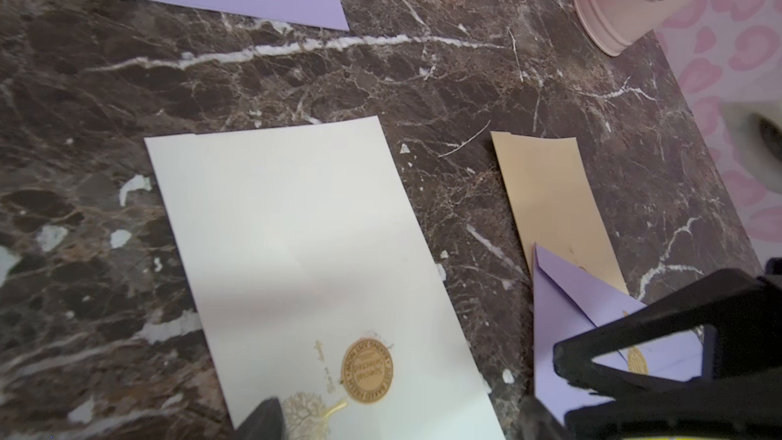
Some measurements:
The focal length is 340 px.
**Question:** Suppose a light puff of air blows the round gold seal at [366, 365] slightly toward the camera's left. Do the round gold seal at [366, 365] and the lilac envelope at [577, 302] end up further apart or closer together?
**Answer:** further apart

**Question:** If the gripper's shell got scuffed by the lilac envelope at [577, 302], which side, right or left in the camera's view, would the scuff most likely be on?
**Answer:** right

